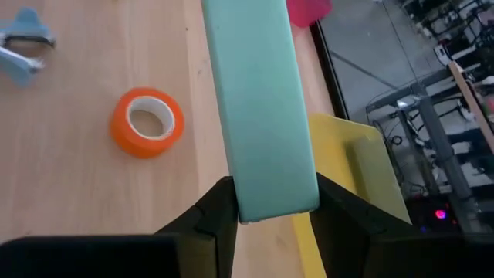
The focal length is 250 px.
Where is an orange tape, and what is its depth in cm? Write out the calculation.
Pixel: (144, 99)
Endpoints: (132, 154), (162, 92)
Size in the image = √((162 − 132)² + (154 − 92)²) = 69 px
True size ≈ 6.4 cm
Distance = focal length × true size / size in the image = 250 × 6.4 / 69 = 23.2 cm
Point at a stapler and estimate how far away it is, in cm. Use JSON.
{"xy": [26, 30], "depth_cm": 18.7}
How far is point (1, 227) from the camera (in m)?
0.16
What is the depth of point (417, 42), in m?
3.78
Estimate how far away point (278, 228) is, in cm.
29.9
